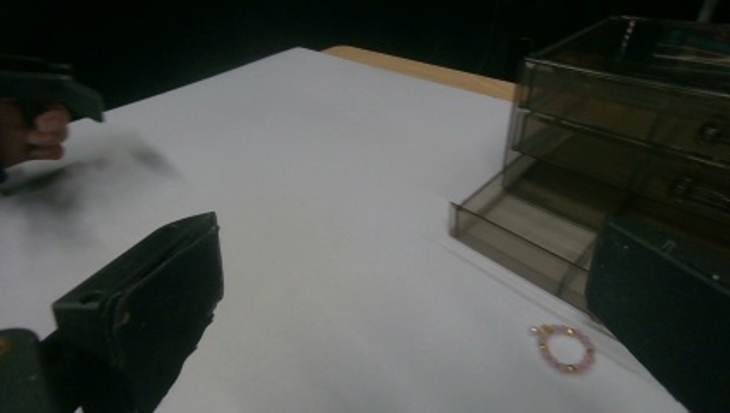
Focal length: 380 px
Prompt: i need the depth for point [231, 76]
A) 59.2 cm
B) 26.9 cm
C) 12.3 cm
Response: A) 59.2 cm

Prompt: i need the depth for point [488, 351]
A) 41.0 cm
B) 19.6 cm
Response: B) 19.6 cm

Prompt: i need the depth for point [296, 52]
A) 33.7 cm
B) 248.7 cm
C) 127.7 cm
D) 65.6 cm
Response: D) 65.6 cm

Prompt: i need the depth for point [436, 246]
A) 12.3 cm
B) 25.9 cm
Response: B) 25.9 cm

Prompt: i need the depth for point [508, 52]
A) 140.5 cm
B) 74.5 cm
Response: A) 140.5 cm

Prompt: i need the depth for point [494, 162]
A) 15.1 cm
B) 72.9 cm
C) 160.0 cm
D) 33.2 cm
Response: D) 33.2 cm

